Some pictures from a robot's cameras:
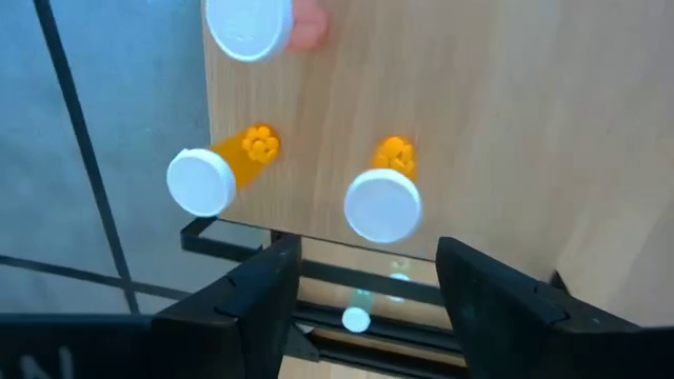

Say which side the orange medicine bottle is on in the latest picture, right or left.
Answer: Left
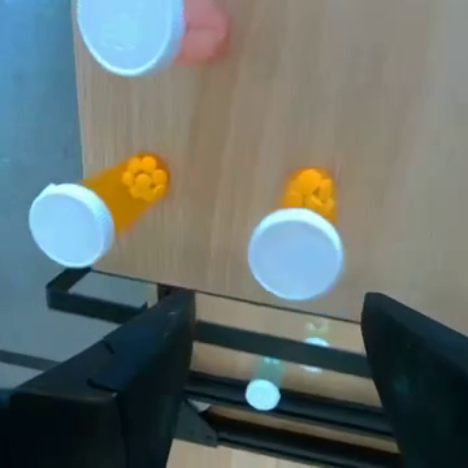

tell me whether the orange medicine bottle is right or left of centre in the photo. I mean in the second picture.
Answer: Left
